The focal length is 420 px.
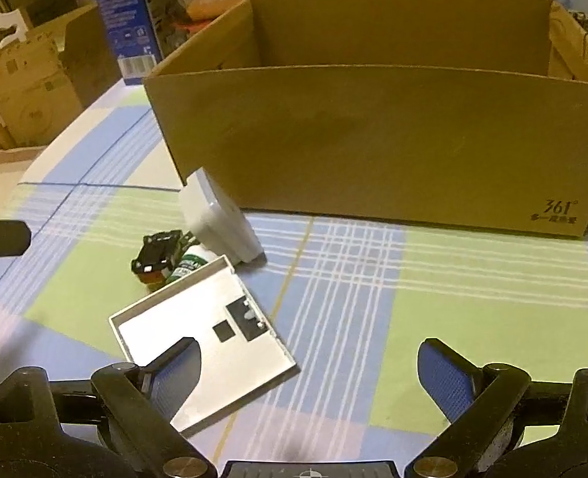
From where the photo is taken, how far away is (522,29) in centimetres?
35.1

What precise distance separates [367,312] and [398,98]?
136 millimetres

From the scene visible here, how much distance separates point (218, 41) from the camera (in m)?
0.371

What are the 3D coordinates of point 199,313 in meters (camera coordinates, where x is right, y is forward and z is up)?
(-0.060, 0.265, -0.047)

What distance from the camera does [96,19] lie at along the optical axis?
107.1 centimetres

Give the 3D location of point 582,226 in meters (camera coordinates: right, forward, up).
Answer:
(0.213, 0.266, 0.010)

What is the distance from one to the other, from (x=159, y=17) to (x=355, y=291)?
19.83 inches

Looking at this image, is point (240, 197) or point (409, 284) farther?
point (240, 197)

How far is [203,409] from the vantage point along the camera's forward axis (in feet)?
0.774

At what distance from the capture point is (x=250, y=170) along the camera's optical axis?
0.325 metres

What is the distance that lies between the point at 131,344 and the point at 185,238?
9.7 cm

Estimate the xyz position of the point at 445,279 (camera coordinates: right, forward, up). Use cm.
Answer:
(10.3, 27.7, -2.8)

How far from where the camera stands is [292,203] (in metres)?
0.337

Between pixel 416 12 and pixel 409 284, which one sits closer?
pixel 409 284

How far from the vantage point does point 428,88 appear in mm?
232

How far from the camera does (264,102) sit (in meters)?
0.274

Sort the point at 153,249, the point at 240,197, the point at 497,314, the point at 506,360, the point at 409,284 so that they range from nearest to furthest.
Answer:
the point at 506,360 < the point at 497,314 < the point at 409,284 < the point at 153,249 < the point at 240,197

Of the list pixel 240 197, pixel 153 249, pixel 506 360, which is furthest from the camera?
pixel 240 197

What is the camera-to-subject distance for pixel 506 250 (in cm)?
28.4

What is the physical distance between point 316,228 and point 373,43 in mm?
228

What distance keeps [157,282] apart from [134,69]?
0.440 m

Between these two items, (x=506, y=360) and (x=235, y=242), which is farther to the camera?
(x=235, y=242)

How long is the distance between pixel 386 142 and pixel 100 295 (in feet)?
0.808
